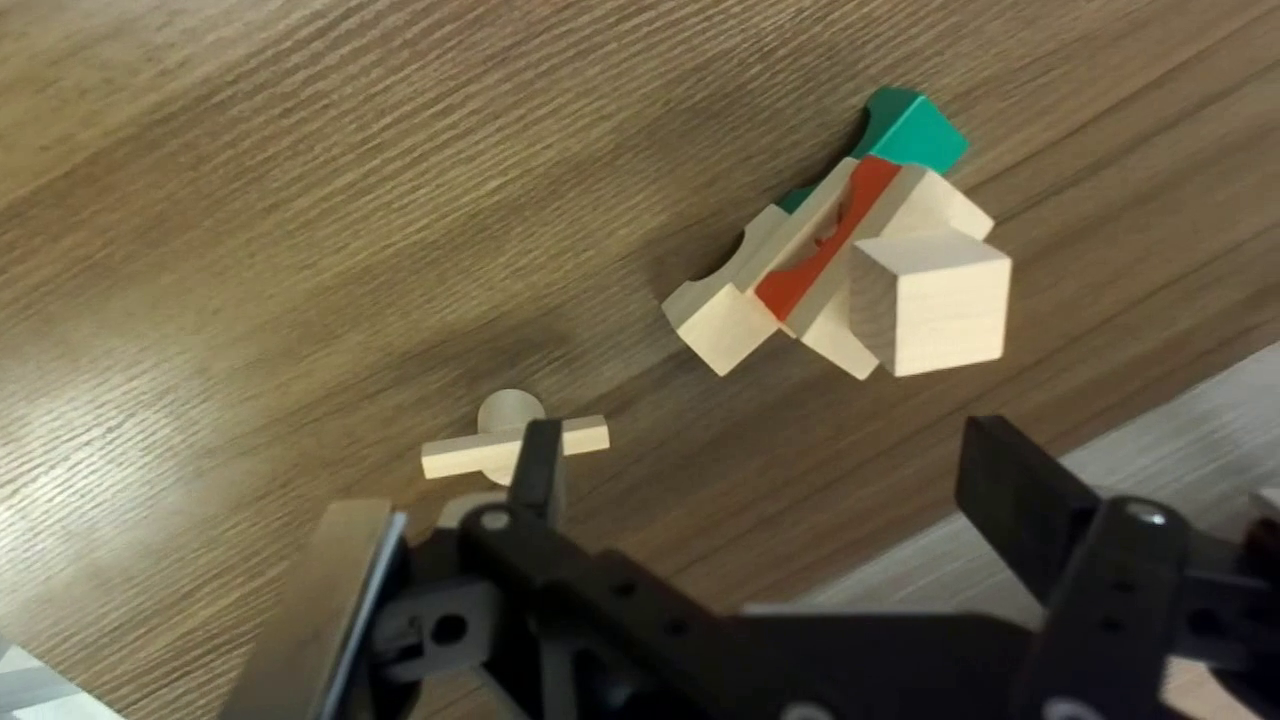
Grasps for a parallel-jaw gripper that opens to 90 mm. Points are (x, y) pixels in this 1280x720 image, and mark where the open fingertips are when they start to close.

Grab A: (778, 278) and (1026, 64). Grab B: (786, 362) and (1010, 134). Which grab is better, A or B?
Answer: B

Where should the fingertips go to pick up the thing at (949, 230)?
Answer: [[800, 389], [1029, 185]]

